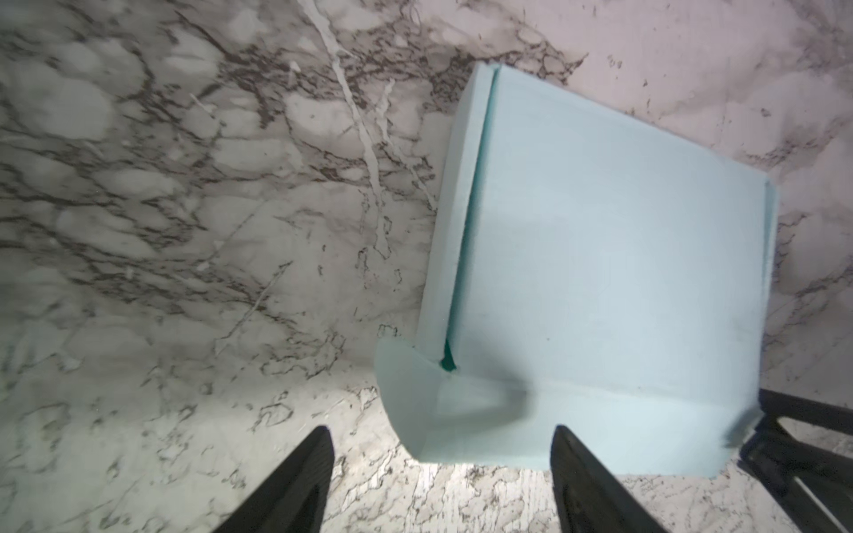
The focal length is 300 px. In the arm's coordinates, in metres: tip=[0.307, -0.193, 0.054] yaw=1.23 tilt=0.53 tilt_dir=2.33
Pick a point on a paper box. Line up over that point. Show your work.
Paper box: pixel (600, 240)
Where the gripper would land: (431, 434)
Gap right in the picture: about 0.067 m
Gap up in the picture: about 0.062 m
Picture right, in the arm's axes = (cos(yaw), sin(yaw)) = (cos(1.23), sin(1.23)) = (0.334, 0.942)
Picture up, in the arm's axes = (-sin(yaw), cos(yaw)) = (-0.942, 0.334)
Move = gap right * picture right + gap up * picture up = 0.067 * (0.334, 0.942) + 0.062 * (-0.942, 0.334) = (-0.036, 0.084) m
New position = tip + move = (0.307, -0.193) + (-0.036, 0.084) = (0.271, -0.109) m
Length of the move = sqrt((-0.036)^2 + 0.084^2) = 0.091 m
Lined up before moving (within 0.02 m)? 0.091 >= 0.02, so no
